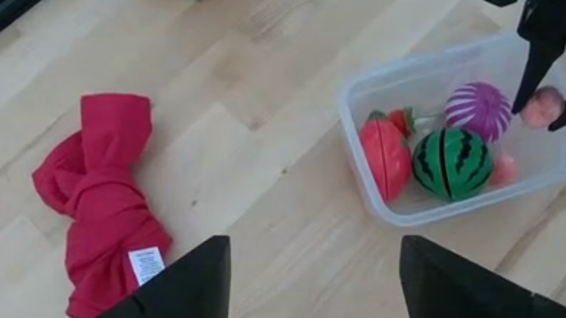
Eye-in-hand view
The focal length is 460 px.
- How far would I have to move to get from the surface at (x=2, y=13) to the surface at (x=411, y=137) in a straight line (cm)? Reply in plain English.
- Somewhere around 40.3 cm.
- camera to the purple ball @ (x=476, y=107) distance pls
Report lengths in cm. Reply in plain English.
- The depth is 38.9 cm.
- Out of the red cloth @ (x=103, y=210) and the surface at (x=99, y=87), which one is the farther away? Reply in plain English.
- The surface at (x=99, y=87), it's more distant.
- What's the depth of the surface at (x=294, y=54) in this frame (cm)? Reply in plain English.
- Somewhere near 45.1 cm.
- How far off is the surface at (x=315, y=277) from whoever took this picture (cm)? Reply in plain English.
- 39.0 cm.
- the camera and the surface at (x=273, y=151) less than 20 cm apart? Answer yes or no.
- No.
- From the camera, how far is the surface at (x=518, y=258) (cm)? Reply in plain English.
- Approximately 39.5 cm.
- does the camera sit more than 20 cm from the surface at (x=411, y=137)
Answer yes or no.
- Yes.
